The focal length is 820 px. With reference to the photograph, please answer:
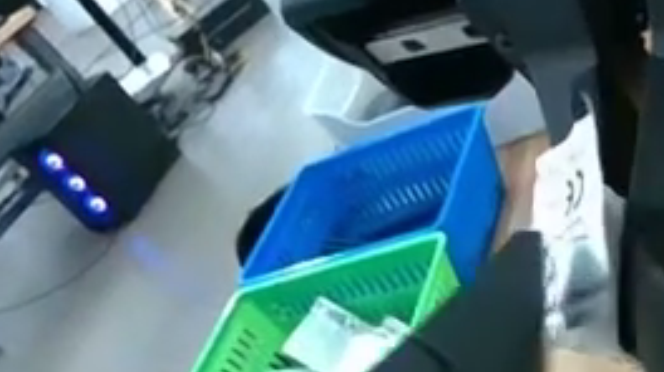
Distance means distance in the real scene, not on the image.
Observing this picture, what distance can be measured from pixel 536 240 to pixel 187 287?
9.337 ft

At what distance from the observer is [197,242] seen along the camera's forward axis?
3115 mm

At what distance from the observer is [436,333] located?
0.252ft

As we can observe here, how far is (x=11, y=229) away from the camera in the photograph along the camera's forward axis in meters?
4.510

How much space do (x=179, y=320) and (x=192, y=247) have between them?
1.442 ft

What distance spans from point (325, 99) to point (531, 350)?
56.1 cm

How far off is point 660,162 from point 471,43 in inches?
3.66

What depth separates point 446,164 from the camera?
53.8 centimetres

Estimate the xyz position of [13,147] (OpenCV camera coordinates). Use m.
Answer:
(-1.285, -0.171, 3.766)

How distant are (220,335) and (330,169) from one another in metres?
0.152

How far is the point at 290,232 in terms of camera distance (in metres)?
0.554

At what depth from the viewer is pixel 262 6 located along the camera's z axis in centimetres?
485.6

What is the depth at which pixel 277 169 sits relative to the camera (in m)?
3.181

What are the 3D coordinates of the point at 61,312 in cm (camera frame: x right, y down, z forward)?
(-98.1, 47.2, 339.5)

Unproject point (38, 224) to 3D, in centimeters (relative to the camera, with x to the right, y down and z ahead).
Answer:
(-137.2, 18.0, 437.0)

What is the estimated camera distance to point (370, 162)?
568mm

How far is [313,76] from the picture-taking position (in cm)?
379.3
